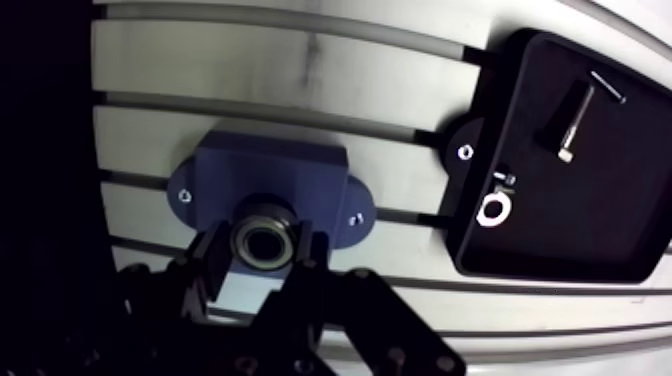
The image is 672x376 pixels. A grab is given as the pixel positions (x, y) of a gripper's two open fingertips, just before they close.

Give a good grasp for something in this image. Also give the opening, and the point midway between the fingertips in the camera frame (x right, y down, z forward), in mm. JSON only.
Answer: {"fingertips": [[549, 98], [588, 134]], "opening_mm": 39, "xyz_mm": [136, -46, 184]}

